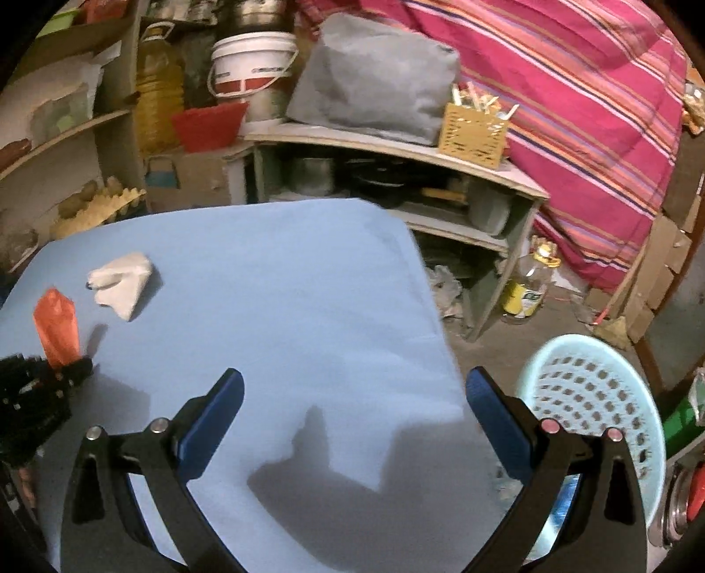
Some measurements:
- Looking at this photo, what's the depth of the spot at 288,127?
- approx. 66.7 centimetres
- How much further from the lens than the spot at 338,108 is the spot at 476,359?
- approx. 18.0 centimetres
- How much depth separates the spot at 444,424 from the spot at 145,211?
- approx. 45.5 centimetres
- How far away from the viewer does the spot at 256,127 sit?
- approx. 70.5 centimetres
- Estimate how far the spot at 256,127 lies from the spot at 338,108 in the physical scene.
- approx. 27.4 centimetres
- what's the real distance the spot at 224,208 to the spot at 145,211
- approx. 51.9 centimetres
- What depth would a depth sensor at the camera report for the spot at 224,208?
- approx. 36.3 centimetres
